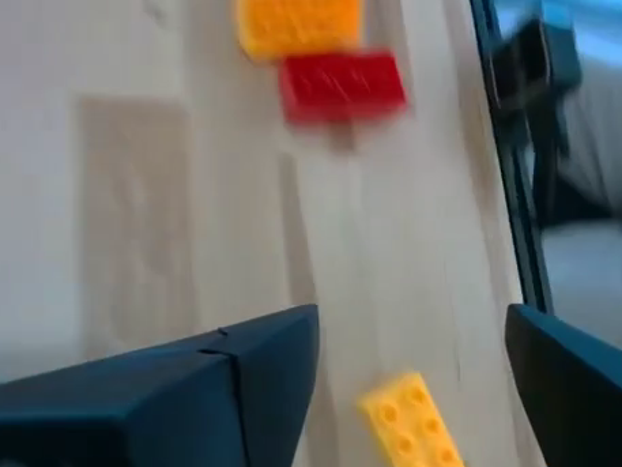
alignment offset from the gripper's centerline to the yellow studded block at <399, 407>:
0.1 cm to the right, 8.4 cm down.
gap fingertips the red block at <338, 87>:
16.0 cm.
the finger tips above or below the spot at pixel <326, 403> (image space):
Above.
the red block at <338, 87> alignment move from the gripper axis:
3.0 cm to the left, 5.6 cm up.
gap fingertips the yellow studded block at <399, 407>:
11.0 cm.
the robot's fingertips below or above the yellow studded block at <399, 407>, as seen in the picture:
Above.
